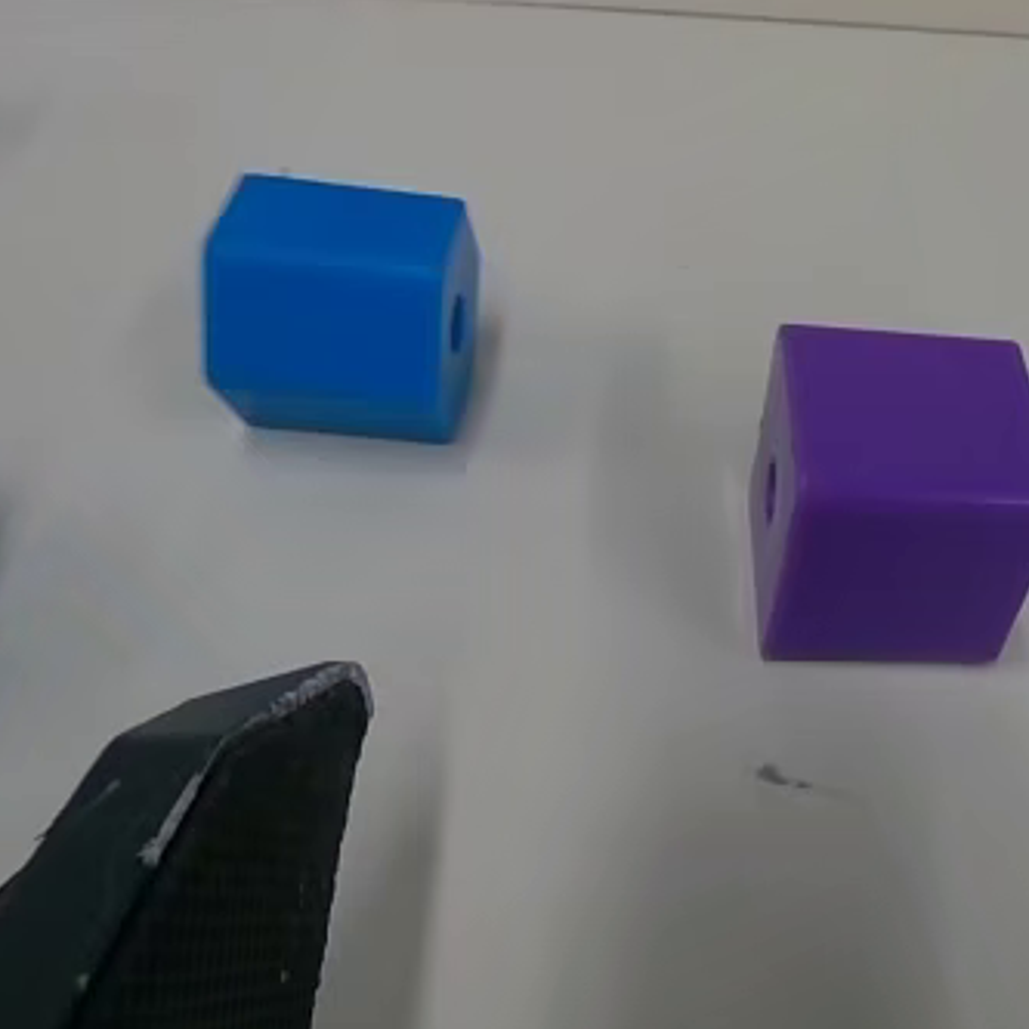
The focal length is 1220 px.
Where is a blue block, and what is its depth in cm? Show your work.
Pixel: (341, 304)
Endpoints: (205, 295), (476, 320)
Size in the image = √((476 − 205)² + (320 − 295)²) = 272 px
Actual size ≈ 3.4 cm
Distance from the camera = focal length × actual size ÷ size in the image = 1220 × 3.4 ÷ 272 = 15.2 cm
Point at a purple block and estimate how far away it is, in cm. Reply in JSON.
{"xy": [903, 489], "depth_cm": 12.9}
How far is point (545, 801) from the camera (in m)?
0.134
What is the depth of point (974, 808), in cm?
14.0
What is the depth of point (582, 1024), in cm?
11.7
